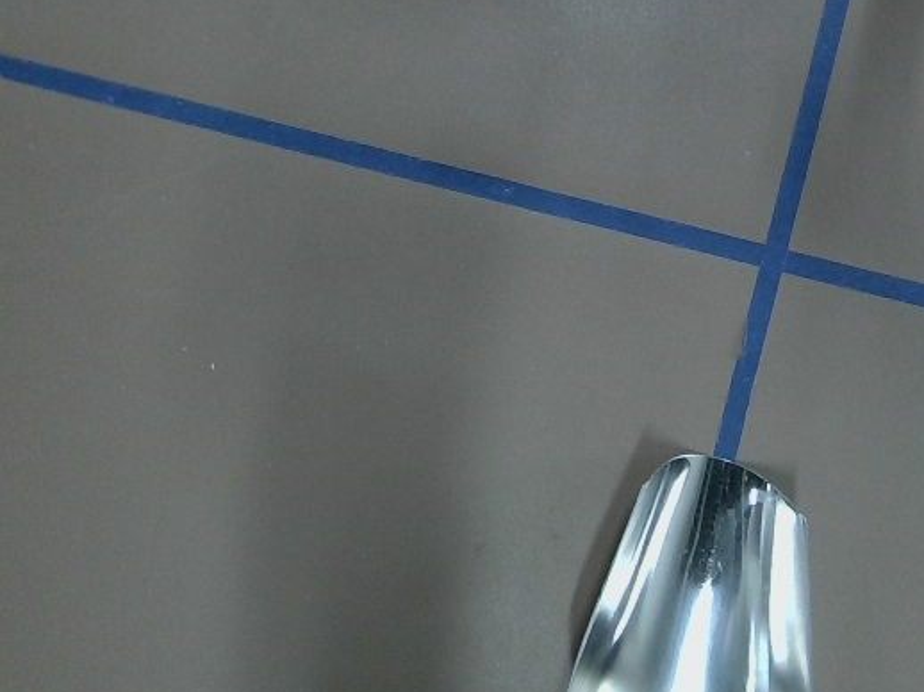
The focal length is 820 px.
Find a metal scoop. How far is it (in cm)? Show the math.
Location: (696, 642)
Edge pixels: (602, 593), (807, 593)
Size in pixels = 807 − 602 = 205 px
Actual size ≈ 8.4 cm
Distance = focal length × actual size ÷ size in pixels = 820 × 8.4 ÷ 205 = 33.6 cm
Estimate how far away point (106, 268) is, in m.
0.344
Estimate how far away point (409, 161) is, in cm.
34.9
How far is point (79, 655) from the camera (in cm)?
34.2
